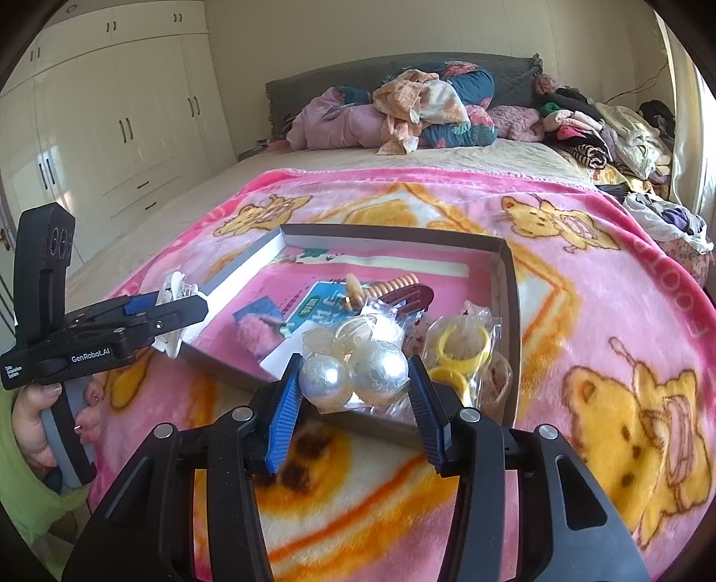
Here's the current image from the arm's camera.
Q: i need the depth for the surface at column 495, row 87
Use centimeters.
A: 124.7 centimeters, roughly.
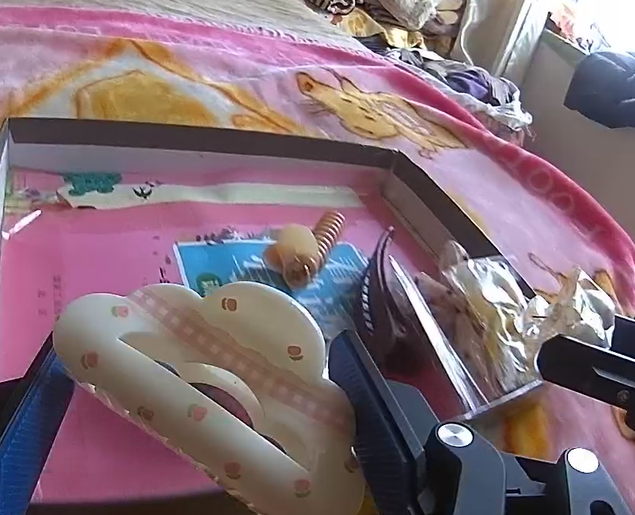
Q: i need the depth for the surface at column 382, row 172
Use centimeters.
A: 38.6 centimeters, roughly.
